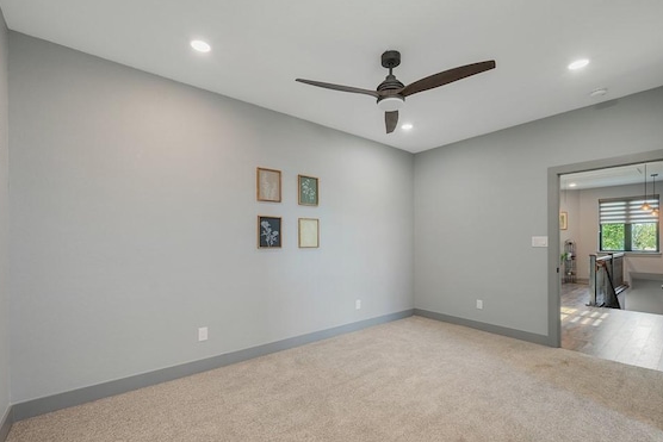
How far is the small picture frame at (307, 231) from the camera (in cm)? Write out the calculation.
Edge pixels: (308, 218), (308, 248)
Real size ≈ 37.2 cm
Size in pixels = 248 − 218 = 30 px
Focal length ≈ 310 px
Depth = focal length × real size ÷ size in pixels = 310 × 37.2 ÷ 30 = 384.4 cm
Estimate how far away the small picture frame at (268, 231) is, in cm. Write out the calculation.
Edge pixels: (269, 216), (269, 248)
Real size ≈ 35.6 cm
Size in pixels = 248 − 216 = 32 px
Depth = focal length × real size ÷ size in pixels = 310 × 35.6 ÷ 32 = 344.9 cm
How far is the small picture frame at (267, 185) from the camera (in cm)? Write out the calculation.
Edge pixels: (269, 168), (269, 202)
Real size ≈ 37.7 cm
Size in pixels = 202 − 168 = 34 px
Depth = focal length × real size ÷ size in pixels = 310 × 37.7 ÷ 34 = 343.7 cm
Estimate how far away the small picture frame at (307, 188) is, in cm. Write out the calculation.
Edge pixels: (308, 175), (308, 206)
Real size ≈ 37.1 cm
Size in pixels = 206 − 175 = 31 px
Depth = focal length × real size ÷ size in pixels = 310 × 37.1 ÷ 31 = 371.0 cm
